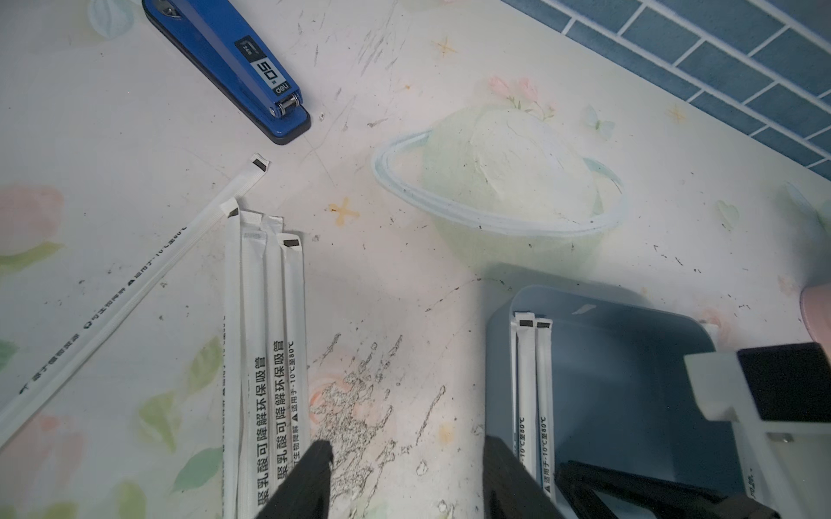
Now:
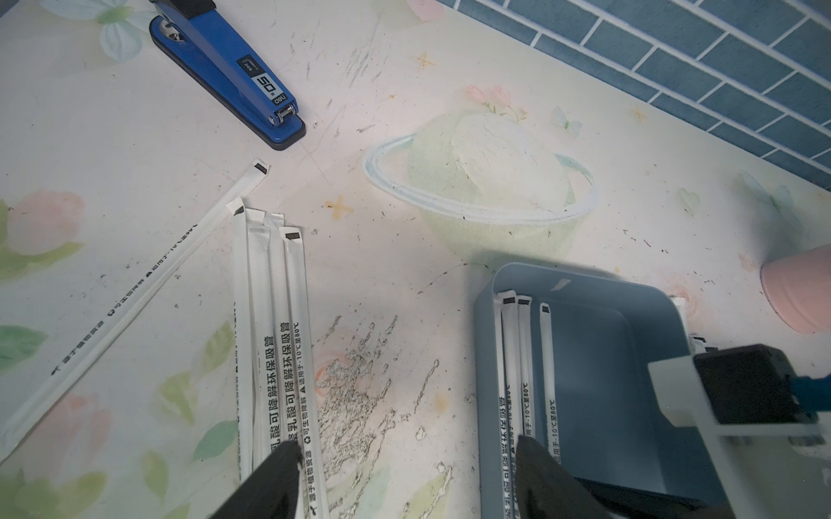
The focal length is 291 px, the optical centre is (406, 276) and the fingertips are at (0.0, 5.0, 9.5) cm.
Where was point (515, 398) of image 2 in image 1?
[530, 432]
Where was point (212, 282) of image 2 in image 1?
[201, 292]
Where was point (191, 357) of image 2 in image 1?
[175, 376]
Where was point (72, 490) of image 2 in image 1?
out of view
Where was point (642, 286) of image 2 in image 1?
[674, 315]
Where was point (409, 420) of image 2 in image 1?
[410, 453]
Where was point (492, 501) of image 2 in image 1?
out of view
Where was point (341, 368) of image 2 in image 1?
[339, 393]
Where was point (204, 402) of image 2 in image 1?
[187, 427]
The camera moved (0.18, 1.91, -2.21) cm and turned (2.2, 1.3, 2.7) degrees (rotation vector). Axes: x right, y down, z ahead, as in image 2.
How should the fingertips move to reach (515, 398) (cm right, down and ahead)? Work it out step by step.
Match in image 1: (530, 432)
Lens distortion: small
Corrected for the turn = (530, 432) rotated by (-2.2, -1.3, -2.7) degrees = (532, 439)
Parallax in y = 439 - 398 = 41 px
Pixels from centre = 439 - 276 = 163 px
Depth = (focal length * move down - pixels from centre * move ahead) / parallax = (291 * 1.91 - 163 * (-2.21)) / 41 = (555.81 - (-360.23)) / 41 = 916.04 / 41 = 22.3 cm
Right of the camera: about 8.4 cm
Down from the camera: about 8.7 cm
From the fingertips = (right, down, depth) - fingertips = (8.4, 8.7, 22.3) - (0.0, 5.0, 9.5) = (8.4, 3.7, 12.8) cm
Between the fingers? no
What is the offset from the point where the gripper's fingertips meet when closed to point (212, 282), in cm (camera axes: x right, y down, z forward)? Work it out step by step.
Match in image 1: (201, 292)
Lens distortion: small
Corrected for the turn = (201, 292) rotated by (-2.2, -1.3, -2.7) degrees = (191, 314)
Parallax in y = 314 - 282 = 32 px
Pixels from centre = 314 - 276 = 38 px
Depth = (focal length * move down - pixels from centre * move ahead) / parallax = (291 * 1.91 - 38 * (-2.21)) / 32 = (555.81 - (-83.98)) / 32 = 639.79 / 32 = 20.0 cm
Right of the camera = (x - centre x) * depth / focal length = (212 - 406) * 20.0 / 291 = -13.3 cm
Down from the camera = (y - centre y) * depth / focal length = (282 - 276) * 20.0 / 291 = 0.4 cm
From the fingertips = (right, down, depth) - fingertips = (-13.3, 0.4, 20.0) - (0.0, 5.0, 9.5) = (-13.3, -4.6, 10.5) cm
Between the fingers? no
